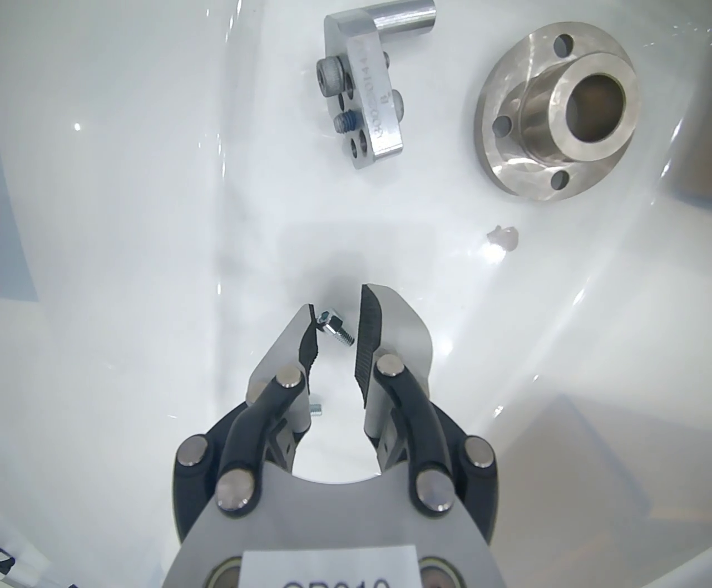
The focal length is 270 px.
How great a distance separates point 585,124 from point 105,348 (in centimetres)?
27.7

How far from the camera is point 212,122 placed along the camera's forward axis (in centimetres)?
11.0

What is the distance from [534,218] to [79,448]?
368 mm

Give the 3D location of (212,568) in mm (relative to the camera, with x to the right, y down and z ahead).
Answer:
(-24, 50, 46)

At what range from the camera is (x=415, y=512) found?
2.12 inches

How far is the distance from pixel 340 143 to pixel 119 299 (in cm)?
15.1

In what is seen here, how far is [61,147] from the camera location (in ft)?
0.382

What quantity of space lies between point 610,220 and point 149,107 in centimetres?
21.2

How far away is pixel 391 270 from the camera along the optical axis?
0.135 m

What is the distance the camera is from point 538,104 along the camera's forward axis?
87 mm

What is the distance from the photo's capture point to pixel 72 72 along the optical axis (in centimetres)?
10.2

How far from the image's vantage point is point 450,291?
13.7 cm

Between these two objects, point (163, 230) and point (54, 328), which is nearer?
point (163, 230)

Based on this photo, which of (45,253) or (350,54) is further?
(45,253)

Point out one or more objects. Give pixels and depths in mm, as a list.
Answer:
- round metal flange [557, 110]: 84 mm
- small white scrap [504, 236]: 121 mm
- cylinder [366, 95]: 77 mm
- small bolt [336, 331]: 145 mm

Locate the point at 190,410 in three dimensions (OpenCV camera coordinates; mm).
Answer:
(-111, 84, 193)

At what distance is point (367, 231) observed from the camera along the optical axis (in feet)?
0.416

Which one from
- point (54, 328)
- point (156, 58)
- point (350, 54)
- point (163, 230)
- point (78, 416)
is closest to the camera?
point (350, 54)
